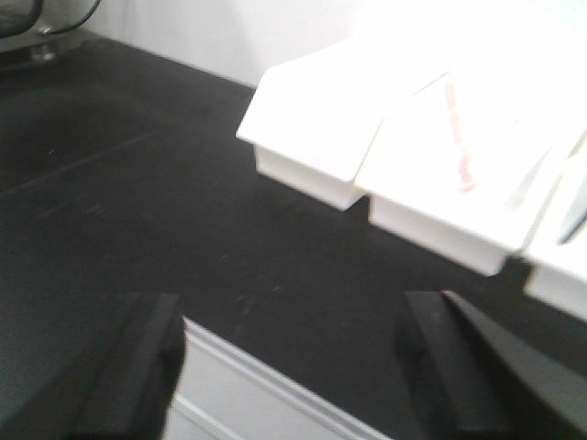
distance camera to the point at <404, 53>: 59.3 centimetres
deeper object, the point at <122, 119> vs the point at <251, 240>: the point at <122, 119>
camera-to-point at <55, 99> distance: 77.3 centimetres
the point at <193, 128> depth (from camera): 69.7 centimetres
estimated 3D distance, the point at <196, 286> to the point at <55, 99>: 53.8 centimetres
depth separation the point at <196, 286> to the point at <213, 203>: 11.3 centimetres
spatial distance the point at <122, 119> to the point at <251, 240>: 37.1 centimetres
